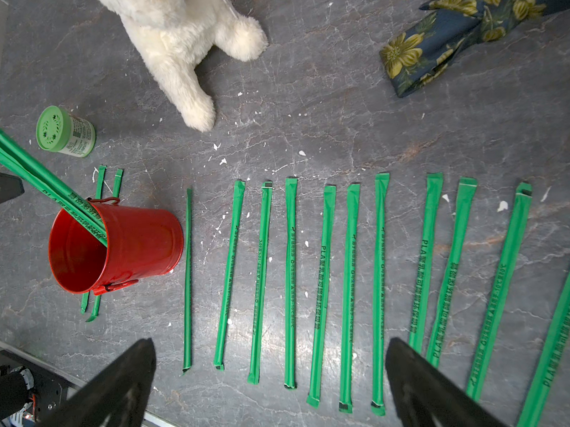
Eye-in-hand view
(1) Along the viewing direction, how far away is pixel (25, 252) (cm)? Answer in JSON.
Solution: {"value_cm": 44.2}
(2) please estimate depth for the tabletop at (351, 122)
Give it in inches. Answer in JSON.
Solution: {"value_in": 11.3}
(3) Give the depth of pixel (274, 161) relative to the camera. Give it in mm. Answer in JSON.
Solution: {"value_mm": 309}
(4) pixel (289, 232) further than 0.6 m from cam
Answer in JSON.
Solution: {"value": false}
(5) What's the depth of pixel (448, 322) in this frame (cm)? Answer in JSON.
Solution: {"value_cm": 24.9}
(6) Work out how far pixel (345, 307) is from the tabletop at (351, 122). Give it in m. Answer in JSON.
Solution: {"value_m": 0.201}
